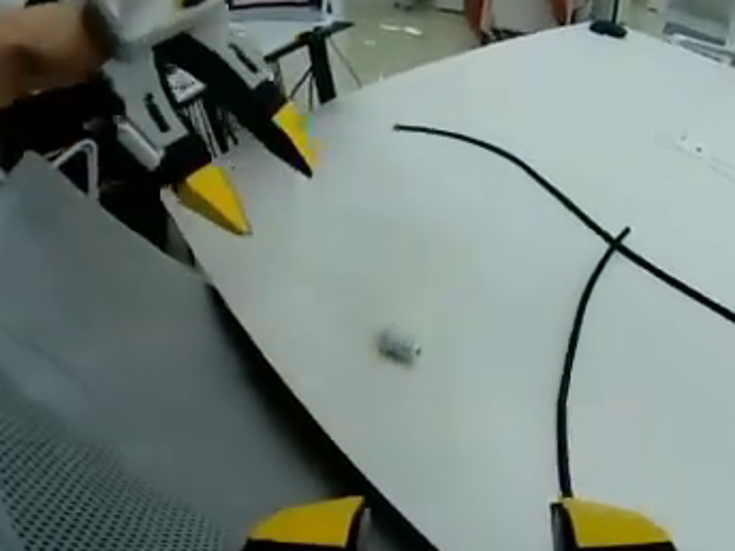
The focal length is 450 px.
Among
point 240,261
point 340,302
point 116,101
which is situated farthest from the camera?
point 240,261

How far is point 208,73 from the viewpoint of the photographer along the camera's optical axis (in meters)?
0.235

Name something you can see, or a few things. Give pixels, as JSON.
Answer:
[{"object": "mesh chair", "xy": [84, 477]}, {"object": "cable gland", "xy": [398, 349]}]

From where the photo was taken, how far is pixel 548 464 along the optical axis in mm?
260

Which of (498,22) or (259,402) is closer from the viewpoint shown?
(259,402)

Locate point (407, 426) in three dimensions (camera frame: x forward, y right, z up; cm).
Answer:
(30.2, 2.5, -10.5)

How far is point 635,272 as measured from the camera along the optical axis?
36.0 cm

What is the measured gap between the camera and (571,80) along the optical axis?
679 mm

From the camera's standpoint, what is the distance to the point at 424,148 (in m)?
0.558

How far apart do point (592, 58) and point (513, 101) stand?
316 millimetres

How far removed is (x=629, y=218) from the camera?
1.346 ft

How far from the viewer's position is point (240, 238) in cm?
49.3

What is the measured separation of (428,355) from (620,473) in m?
0.167

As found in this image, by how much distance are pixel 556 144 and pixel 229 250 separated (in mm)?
418

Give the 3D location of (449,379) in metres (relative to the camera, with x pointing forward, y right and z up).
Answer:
(0.323, 0.059, -0.076)

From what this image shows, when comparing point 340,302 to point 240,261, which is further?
point 240,261

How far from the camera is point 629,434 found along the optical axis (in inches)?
10.18

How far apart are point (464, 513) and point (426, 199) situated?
1.072 feet
